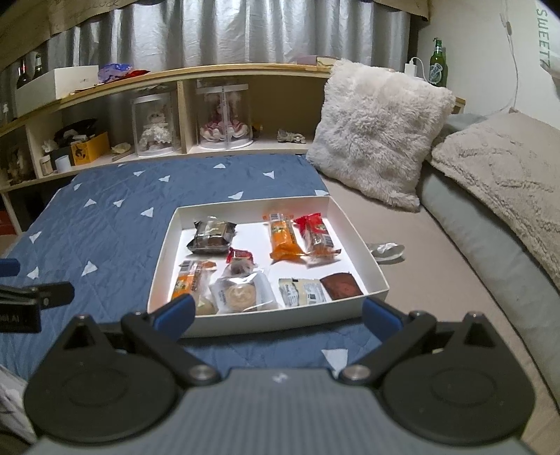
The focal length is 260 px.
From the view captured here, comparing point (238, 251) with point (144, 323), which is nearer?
point (144, 323)

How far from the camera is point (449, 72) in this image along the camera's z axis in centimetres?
75.6

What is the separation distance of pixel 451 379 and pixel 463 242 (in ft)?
1.837

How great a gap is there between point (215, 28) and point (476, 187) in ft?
3.422

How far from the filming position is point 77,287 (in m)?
0.350

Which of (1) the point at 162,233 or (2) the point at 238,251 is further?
(1) the point at 162,233

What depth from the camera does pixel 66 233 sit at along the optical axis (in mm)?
445

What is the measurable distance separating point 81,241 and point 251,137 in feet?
2.162

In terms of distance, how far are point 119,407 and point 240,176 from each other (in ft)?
2.191

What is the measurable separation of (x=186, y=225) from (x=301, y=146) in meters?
0.516

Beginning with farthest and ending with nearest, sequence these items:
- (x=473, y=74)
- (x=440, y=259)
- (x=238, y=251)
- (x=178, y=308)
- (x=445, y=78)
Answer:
(x=445, y=78)
(x=473, y=74)
(x=440, y=259)
(x=238, y=251)
(x=178, y=308)

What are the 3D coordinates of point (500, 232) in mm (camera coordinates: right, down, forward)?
(435, -12, 376)

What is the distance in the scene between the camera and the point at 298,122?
3.253ft

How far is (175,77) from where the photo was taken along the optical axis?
0.629 m

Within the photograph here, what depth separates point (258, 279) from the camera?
35.7 centimetres

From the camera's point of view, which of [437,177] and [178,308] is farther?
[437,177]

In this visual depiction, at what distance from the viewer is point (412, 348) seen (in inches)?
2.58

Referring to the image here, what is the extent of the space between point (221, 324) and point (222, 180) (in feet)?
1.469

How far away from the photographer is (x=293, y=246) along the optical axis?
1.408 feet

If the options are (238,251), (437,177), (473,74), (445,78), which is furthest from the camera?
(445,78)

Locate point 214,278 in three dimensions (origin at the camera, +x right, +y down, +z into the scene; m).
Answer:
(-0.102, 0.062, 0.398)

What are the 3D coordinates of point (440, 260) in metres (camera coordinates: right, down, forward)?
(0.340, 0.046, 0.474)

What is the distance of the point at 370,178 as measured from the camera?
2.039ft
